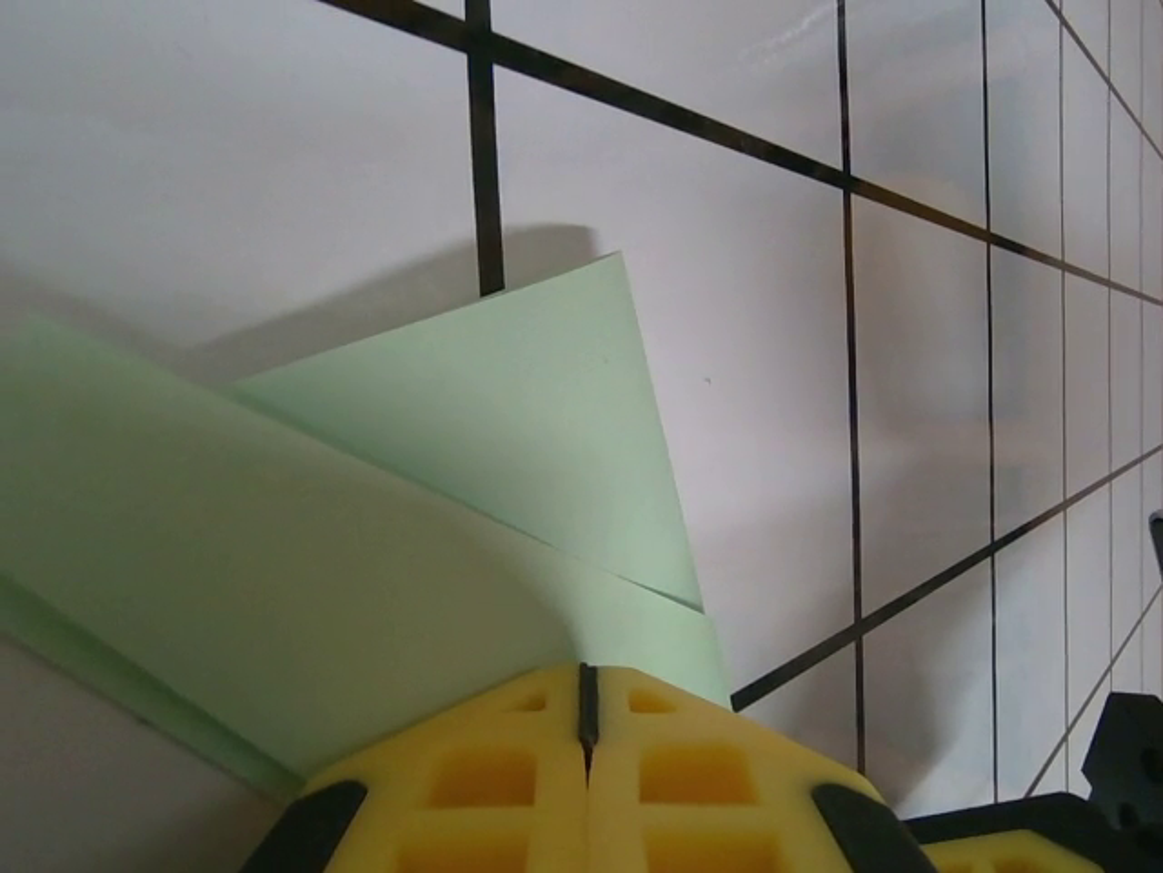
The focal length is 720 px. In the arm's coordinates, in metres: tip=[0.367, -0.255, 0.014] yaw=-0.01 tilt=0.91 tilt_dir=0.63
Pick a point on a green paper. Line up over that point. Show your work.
Green paper: at (313, 599)
Going straight down, the gripper lands at: (558, 692)
Gap right in the picture ≈ -0.035 m
Gap up in the picture ≈ 0.018 m
Picture right, in the arm's axes = (cos(yaw), sin(yaw)) = (cos(-0.01), sin(-0.01)) = (1.000, -0.010)
Picture up, in the arm's axes = (-sin(yaw), cos(yaw)) = (0.010, 1.000)
Move = gap right × picture right + gap up × picture up = -0.035 × (1.000, -0.010) + 0.018 × (0.010, 1.000) = (-0.035, 0.018) m
New position = tip + move = (0.367, -0.255) + (-0.035, 0.018) = (0.332, -0.237) m
Length of the move = √((-0.035)² + 0.018²) = 0.039 m
Lined up to begin with (within 0.02 m)? 0.039 ≥ 0.02, so no
